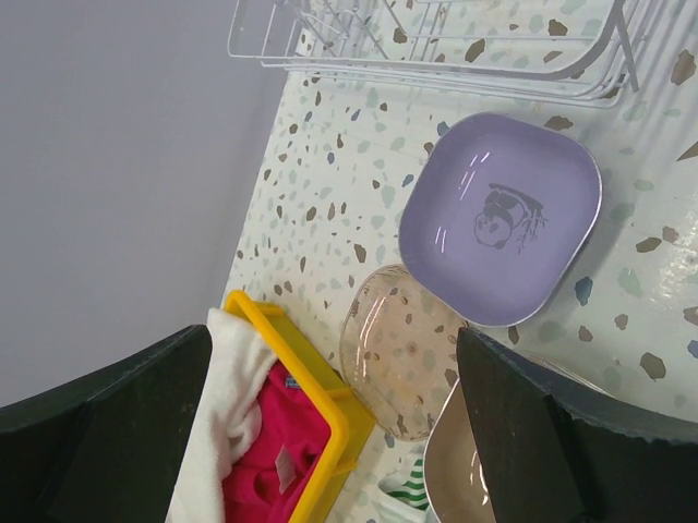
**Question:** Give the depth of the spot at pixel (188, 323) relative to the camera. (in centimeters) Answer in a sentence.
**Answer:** The spot at pixel (188, 323) lies at roughly 67.7 centimeters from the camera.

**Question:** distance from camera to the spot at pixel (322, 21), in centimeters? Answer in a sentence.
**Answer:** From the lens, the spot at pixel (322, 21) is about 54.0 centimeters away.

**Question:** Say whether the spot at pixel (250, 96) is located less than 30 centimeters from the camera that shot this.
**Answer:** no

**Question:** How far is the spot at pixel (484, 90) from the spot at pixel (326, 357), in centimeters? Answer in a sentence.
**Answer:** Taking depth into account, the spot at pixel (484, 90) and the spot at pixel (326, 357) are 31.6 centimeters apart.

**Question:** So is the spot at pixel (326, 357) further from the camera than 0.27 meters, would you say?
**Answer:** yes

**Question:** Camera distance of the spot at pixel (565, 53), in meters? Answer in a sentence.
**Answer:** The spot at pixel (565, 53) is at a depth of 0.315 meters.

